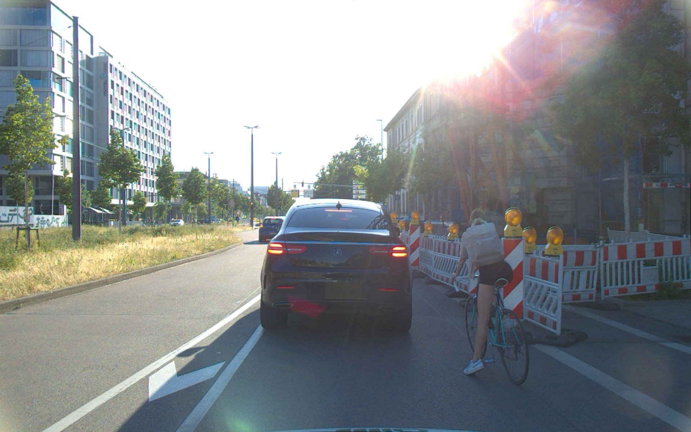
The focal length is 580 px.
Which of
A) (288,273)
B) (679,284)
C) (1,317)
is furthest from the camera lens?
(679,284)

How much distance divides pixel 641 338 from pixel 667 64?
6125 millimetres

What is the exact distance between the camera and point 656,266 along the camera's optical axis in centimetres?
1067

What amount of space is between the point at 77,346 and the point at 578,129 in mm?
10316

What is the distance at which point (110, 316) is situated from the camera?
333 inches

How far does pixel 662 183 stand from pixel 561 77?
4.93 meters

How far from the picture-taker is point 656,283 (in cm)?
1063

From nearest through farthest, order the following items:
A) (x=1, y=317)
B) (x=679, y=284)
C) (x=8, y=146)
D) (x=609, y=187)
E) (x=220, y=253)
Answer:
(x=1, y=317)
(x=679, y=284)
(x=609, y=187)
(x=8, y=146)
(x=220, y=253)

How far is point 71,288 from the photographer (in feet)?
35.0

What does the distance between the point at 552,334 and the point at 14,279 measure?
10.1 metres

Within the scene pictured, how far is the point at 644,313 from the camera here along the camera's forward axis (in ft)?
31.5

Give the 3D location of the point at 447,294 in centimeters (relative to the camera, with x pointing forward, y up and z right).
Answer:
(1174, -158, 194)

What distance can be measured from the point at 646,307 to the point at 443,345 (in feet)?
16.4

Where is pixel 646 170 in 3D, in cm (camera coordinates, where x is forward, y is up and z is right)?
(1821, 126, 925)

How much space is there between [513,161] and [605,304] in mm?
7563

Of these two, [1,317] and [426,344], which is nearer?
[426,344]

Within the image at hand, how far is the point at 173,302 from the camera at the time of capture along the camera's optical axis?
9954mm

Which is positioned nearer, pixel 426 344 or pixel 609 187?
pixel 426 344

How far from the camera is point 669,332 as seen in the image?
823cm

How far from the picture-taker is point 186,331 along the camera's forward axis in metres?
7.69

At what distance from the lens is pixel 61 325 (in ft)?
26.1

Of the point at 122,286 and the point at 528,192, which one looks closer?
the point at 122,286

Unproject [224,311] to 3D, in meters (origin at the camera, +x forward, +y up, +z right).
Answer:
(9.11, -1.48, -1.99)
